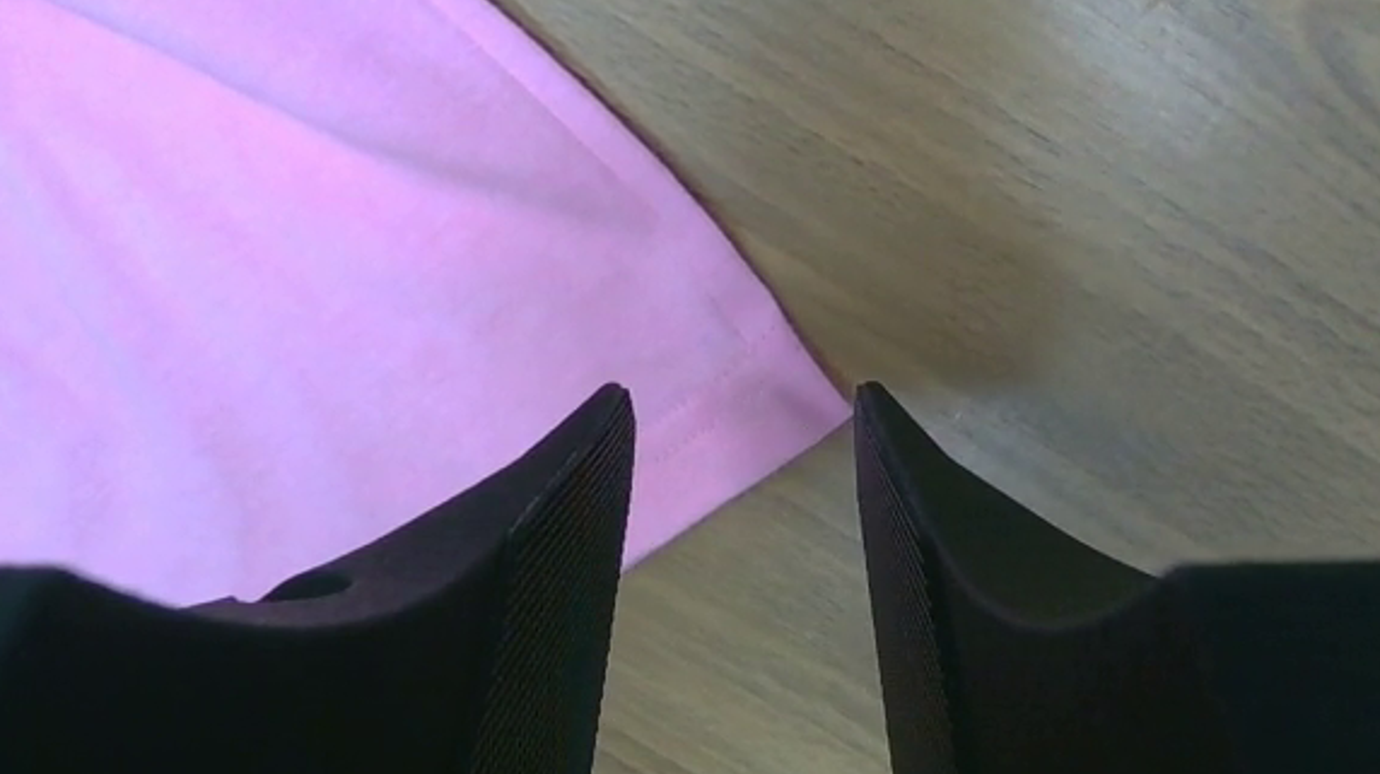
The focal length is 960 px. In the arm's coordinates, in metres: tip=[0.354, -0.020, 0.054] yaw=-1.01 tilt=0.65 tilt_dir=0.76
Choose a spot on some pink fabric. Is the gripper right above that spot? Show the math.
Pink fabric: at (326, 239)
Going straight down, the gripper lands at: (775, 337)
Offset right in the picture ≈ -0.092 m
Offset up in the picture ≈ 0.017 m
Picture right, in the arm's axes = (cos(yaw), sin(yaw)) = (cos(-1.01), sin(-1.01)) = (0.532, -0.847)
Picture up, in the arm's axes = (-sin(yaw), cos(yaw)) = (0.847, 0.532)
Move = offset right × picture right + offset up × picture up = -0.092 × (0.532, -0.847) + 0.017 × (0.847, 0.532) = (-0.035, 0.087) m
Target = tip + move = (0.354, -0.020) + (-0.035, 0.087) = (0.319, 0.067) m
Length of the move = √((-0.035)² + 0.087²) = 0.094 m
Lined up (within 0.02 m)? 0.094 ≥ 0.02, so no
